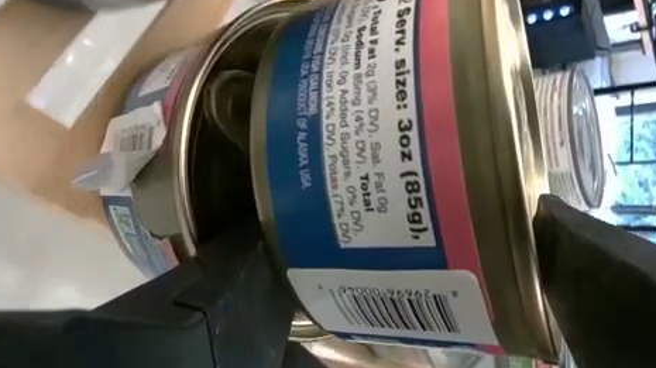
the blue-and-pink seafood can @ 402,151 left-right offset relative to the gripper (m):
left: 0.005
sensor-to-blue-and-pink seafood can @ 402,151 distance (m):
0.073
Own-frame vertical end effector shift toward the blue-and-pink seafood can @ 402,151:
up
